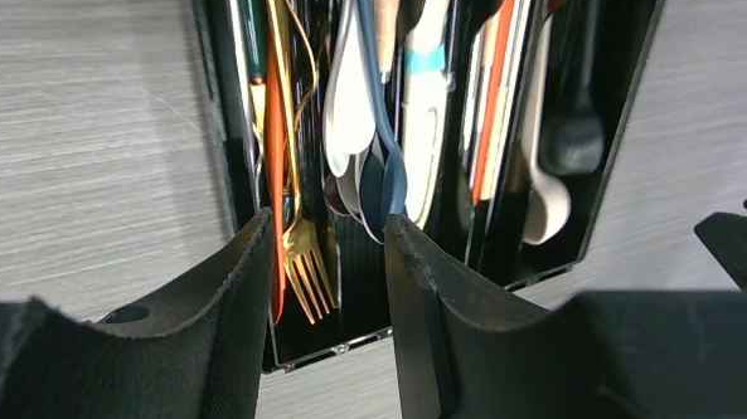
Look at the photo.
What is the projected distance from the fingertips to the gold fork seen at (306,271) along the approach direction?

44 millimeters

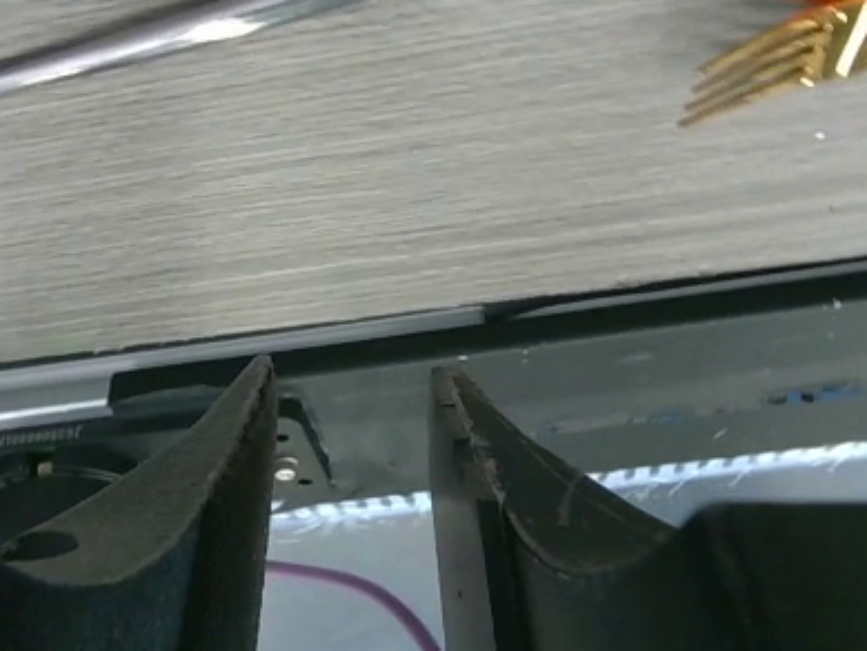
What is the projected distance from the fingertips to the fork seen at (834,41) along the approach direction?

87 millimeters

